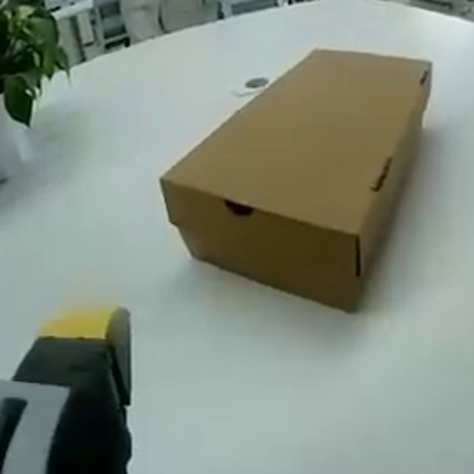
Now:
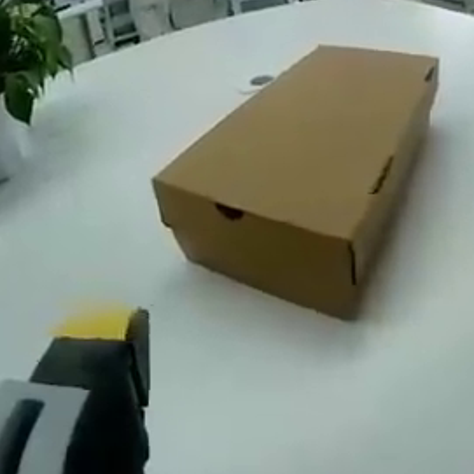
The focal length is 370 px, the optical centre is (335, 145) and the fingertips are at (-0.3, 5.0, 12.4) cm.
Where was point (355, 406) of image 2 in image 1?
[361, 394]
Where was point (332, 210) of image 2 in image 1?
[337, 208]
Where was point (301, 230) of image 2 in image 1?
[310, 225]
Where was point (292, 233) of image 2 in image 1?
[301, 229]
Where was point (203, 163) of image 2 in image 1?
[209, 163]
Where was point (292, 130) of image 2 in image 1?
[294, 132]
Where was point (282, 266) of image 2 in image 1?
[289, 261]
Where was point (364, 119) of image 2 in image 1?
[363, 122]
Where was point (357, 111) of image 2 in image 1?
[356, 114]
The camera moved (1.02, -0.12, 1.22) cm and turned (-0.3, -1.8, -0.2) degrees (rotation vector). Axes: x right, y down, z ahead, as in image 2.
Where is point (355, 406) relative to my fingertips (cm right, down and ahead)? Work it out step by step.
Same point in image 1: (361, 394)
Lens distortion: significant, but it mostly cancels in the depth
Without the rotation = (361, 394) rotated by (0.3, 1.8, 0.2) degrees = (372, 392)
Parallax in x = 372 - 355 = 17 px
Pixels from centre = 372 - 335 = 37 px
Depth = (focal length × move right - pixels from centre × move ahead) / parallax = (370 × 1.02 - 37 × 1.22) / 17 = (377.4 - 45.14) / 17 = 332.26 / 17 = 19.5 cm
Right of the camera ≈ 1.3 cm
Down from the camera ≈ 16.9 cm
Offset = (right, down, depth) - fingertips = (1.3, 16.9, 19.5) - (-0.3, 5.0, 12.4) = (1.6, 11.9, 7.1) cm
If I closed now, would that point be between the fingertips? no
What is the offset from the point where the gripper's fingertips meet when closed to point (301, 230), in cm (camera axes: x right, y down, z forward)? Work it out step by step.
Same point in image 1: (310, 225)
Lens distortion: small
Without the rotation = (310, 225) rotated by (0.3, 1.8, 0.2) degrees = (321, 223)
Parallax in x = 321 - 301 = 20 px
Pixels from centre = 321 - 335 = -14 px
Depth = (focal length × move right - pixels from centre × move ahead) / parallax = (370 × 1.02 - (-14) × 1.22) / 20 = (377.4 - (-17.08)) / 20 = 394.48 / 20 = 19.7 cm
Right of the camera = (x - centre x) × depth / focal length = (301 - 335) × 19.7 / 370 = -1.8 cm
Down from the camera = (y - centre y) × depth / focal length = (230 - 145) × 19.7 / 370 = 4.5 cm
Offset = (right, down, depth) - fingertips = (-1.8, 4.5, 19.7) - (-0.3, 5.0, 12.4) = (-1.5, -0.5, 7.3) cm
If I closed now, would that point be between the fingertips? no
